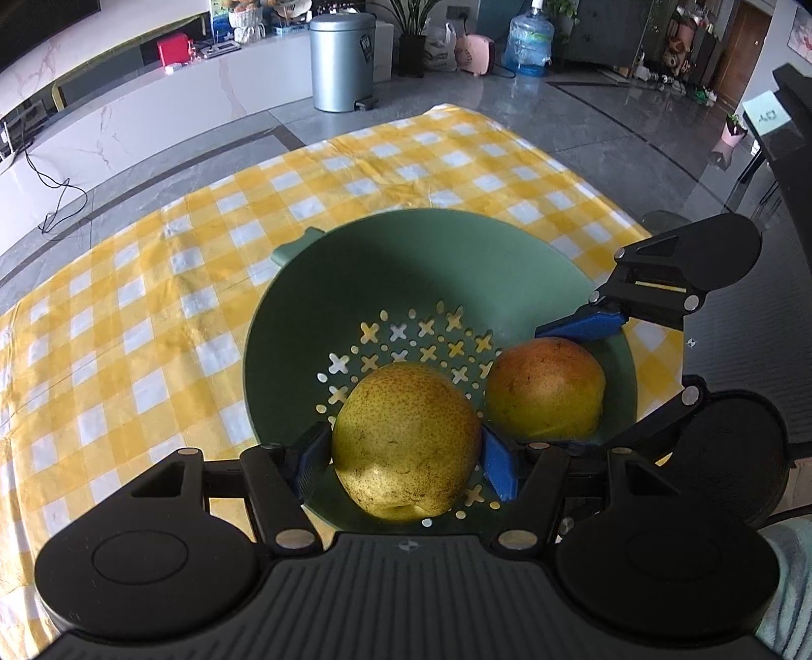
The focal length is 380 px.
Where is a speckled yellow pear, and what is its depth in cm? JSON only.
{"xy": [406, 441], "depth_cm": 12.2}
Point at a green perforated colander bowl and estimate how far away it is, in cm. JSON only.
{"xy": [406, 264], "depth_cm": 25.1}
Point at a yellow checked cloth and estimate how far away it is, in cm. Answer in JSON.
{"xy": [151, 304], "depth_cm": 27.4}
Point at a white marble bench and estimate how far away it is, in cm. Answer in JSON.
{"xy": [127, 127], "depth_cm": 96.2}
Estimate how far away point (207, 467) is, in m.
0.088
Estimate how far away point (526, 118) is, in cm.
142.8
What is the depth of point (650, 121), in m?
1.772
